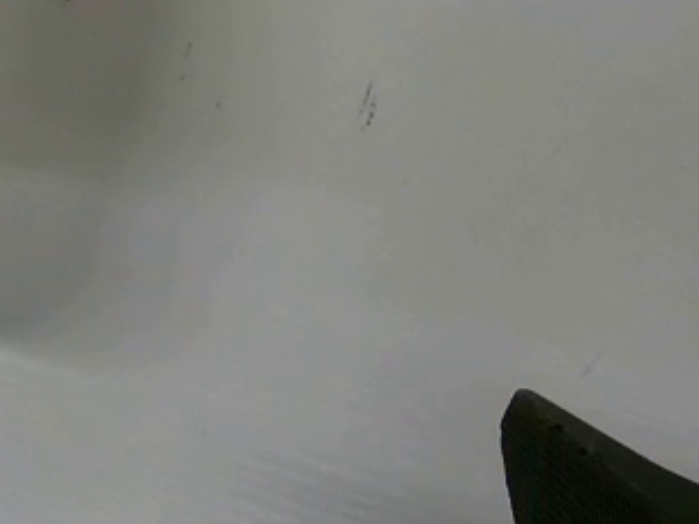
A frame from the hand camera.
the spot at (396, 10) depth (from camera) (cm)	35.5
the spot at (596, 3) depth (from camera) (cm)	36.9
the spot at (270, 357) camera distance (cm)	33.8
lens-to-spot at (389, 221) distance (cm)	35.0
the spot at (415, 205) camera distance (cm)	35.2
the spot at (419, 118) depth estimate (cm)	35.4
